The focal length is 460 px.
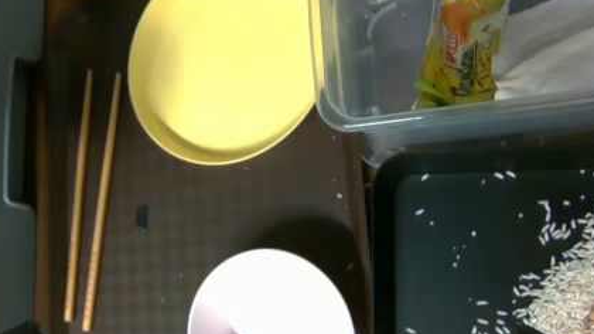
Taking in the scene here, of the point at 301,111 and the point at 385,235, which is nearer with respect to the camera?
the point at 385,235

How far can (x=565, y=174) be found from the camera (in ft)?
0.99

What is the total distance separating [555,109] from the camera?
0.25 meters

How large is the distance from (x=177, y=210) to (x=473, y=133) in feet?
0.78

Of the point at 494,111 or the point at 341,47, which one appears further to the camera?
the point at 341,47

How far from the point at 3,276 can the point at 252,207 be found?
24.6 cm

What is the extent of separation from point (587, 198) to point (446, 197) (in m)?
0.08

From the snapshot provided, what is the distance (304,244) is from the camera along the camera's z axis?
34.8cm

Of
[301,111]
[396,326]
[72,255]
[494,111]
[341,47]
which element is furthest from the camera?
[72,255]

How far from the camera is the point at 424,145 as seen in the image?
325 mm

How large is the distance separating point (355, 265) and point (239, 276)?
0.284ft

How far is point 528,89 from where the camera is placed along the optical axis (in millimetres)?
296

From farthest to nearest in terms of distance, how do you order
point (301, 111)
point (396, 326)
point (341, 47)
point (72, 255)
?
point (72, 255), point (301, 111), point (396, 326), point (341, 47)

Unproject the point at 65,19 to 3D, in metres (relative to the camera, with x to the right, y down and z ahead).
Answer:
(-0.235, -0.150, 0.460)

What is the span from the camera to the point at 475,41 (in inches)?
10.91

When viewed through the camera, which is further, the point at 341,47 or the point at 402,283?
the point at 402,283

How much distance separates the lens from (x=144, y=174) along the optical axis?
15.85 inches

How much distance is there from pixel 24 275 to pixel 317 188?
29.8 centimetres

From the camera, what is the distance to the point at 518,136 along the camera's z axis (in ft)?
1.01

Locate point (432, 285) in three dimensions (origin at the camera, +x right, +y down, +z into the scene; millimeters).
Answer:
(92, 81, 315)

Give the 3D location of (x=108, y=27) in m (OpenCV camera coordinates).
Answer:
(-0.182, -0.134, 0.439)

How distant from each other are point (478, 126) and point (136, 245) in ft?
0.95

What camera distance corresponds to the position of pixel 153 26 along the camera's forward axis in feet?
1.33
